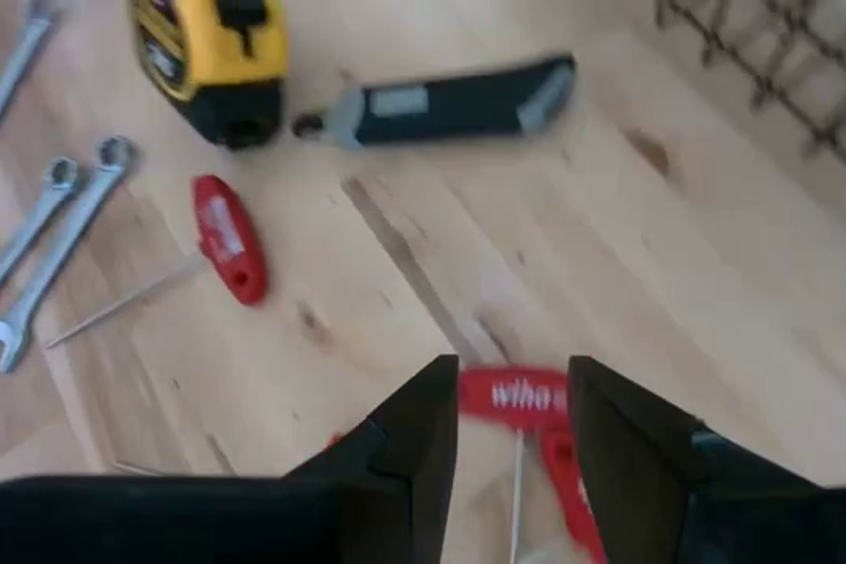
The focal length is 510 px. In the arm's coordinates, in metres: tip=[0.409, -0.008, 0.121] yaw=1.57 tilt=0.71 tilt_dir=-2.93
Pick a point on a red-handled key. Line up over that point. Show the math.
Red-handled key: pixel (513, 397)
Going straight down, the gripper lands at: (540, 413)
Offset right in the picture ≈ -0.011 m
Offset up in the picture ≈ 0.006 m
Picture right, in the arm's axes = (cos(yaw), sin(yaw)) = (cos(1.57), sin(1.57)) = (0.001, 1.000)
Picture up, in the arm's axes = (-sin(yaw), cos(yaw)) = (-1.000, 0.001)
Move = offset right × picture right + offset up × picture up = -0.011 × (0.001, 1.000) + 0.006 × (-1.000, 0.001) = (-0.006, -0.011) m
Goal = tip + move = (0.409, -0.008) + (-0.006, -0.011) = (0.403, -0.019) m
Length of the move = √((-0.006)² + (-0.011)²) = 0.013 m
Lined up already (within 0.02 m)? 0.013 < 0.02, so yes
